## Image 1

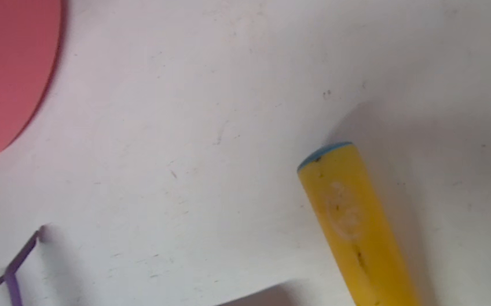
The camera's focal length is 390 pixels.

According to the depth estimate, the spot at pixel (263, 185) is 18.1 cm from the camera.
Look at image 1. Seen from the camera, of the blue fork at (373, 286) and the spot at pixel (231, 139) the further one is the spot at pixel (231, 139).
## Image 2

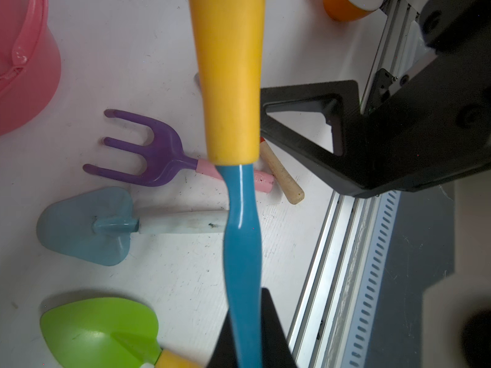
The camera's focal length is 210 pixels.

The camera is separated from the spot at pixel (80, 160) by 23.3 cm.
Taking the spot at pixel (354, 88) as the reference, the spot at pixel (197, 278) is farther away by 12.5 cm.
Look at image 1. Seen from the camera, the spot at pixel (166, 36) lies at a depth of 21.3 cm.
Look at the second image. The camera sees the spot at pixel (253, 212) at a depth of 6.8 cm.
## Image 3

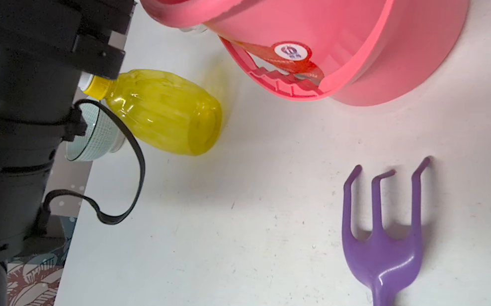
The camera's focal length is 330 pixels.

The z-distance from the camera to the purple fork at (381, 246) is 22.6 cm.
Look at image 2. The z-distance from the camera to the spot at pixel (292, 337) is 27.3 cm.
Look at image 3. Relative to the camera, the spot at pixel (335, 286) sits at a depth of 27.1 cm.
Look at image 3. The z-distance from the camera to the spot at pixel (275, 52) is 20.8 cm.
